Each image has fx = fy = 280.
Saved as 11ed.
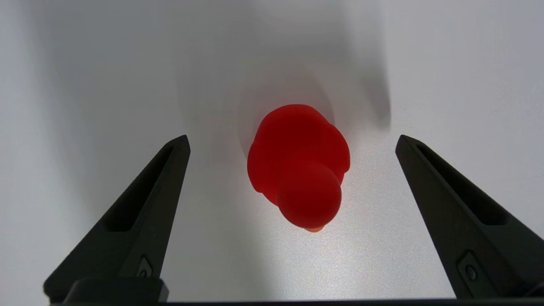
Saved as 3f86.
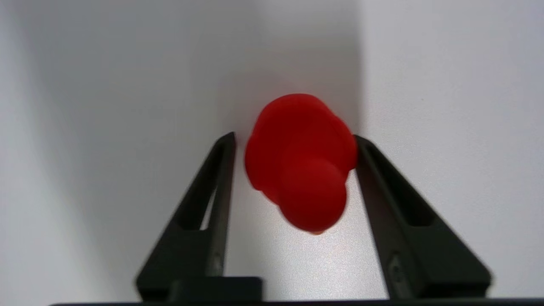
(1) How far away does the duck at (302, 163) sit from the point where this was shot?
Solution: 9.6 cm.
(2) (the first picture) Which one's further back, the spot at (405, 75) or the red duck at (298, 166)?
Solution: The spot at (405, 75).
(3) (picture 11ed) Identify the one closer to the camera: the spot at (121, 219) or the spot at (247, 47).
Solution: The spot at (121, 219).
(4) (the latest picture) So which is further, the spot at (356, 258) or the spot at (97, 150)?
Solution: The spot at (356, 258).
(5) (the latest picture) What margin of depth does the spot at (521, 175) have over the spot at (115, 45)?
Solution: 2.6 cm.
